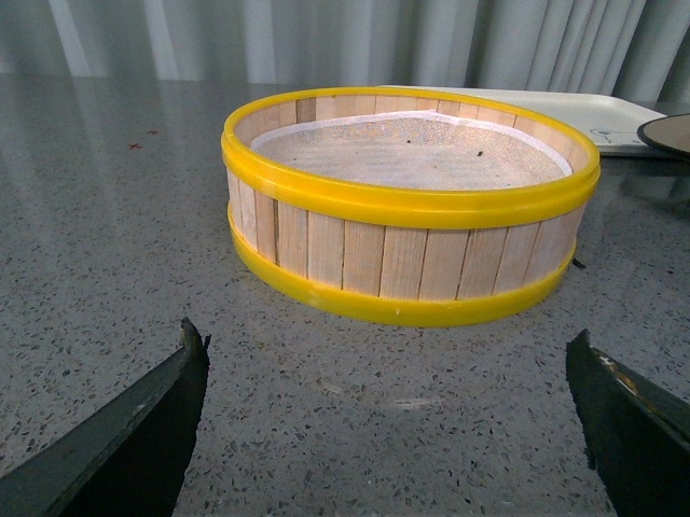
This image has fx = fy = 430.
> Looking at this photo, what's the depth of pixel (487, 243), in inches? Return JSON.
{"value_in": 7.1}
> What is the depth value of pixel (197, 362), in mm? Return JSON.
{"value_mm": 91}
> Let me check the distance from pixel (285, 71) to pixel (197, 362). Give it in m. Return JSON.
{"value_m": 0.701}
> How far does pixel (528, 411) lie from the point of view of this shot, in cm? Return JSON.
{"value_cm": 16.2}
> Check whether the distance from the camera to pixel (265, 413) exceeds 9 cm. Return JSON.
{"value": true}
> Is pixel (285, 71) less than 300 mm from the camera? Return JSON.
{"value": false}
